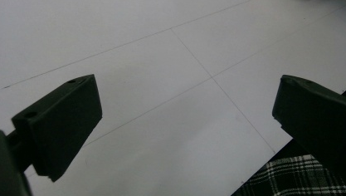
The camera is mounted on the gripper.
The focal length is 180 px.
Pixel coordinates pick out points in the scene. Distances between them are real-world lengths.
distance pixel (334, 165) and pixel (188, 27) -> 23.1 cm
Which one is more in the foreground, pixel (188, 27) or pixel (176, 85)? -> pixel (176, 85)
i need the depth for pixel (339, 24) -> 31.6 cm
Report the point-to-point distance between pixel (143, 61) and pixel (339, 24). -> 35.5 cm
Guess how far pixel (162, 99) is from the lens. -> 19.6 cm
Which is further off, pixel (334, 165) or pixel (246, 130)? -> pixel (246, 130)
